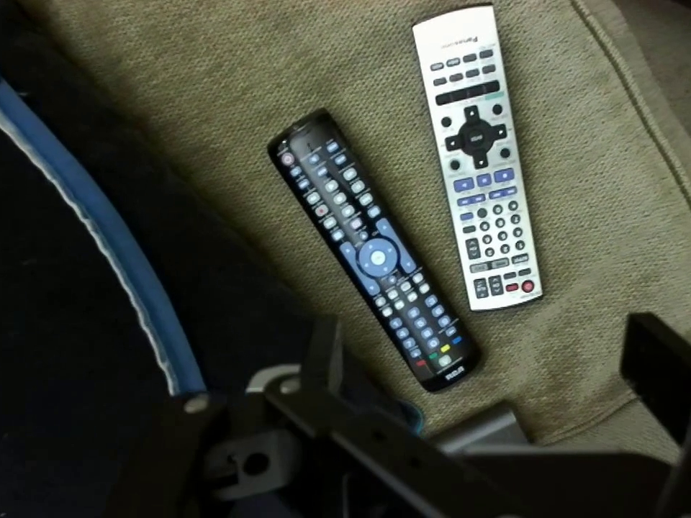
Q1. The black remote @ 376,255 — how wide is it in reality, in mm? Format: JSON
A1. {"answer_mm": 45}

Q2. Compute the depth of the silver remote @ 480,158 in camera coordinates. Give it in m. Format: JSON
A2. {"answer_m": 0.336}

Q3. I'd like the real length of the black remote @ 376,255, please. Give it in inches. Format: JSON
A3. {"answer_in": 8.0}

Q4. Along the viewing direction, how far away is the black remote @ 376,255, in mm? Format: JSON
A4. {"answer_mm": 341}

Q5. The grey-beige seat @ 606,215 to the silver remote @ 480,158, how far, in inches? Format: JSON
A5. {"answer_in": 3.9}

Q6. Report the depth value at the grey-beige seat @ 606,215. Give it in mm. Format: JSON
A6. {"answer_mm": 359}

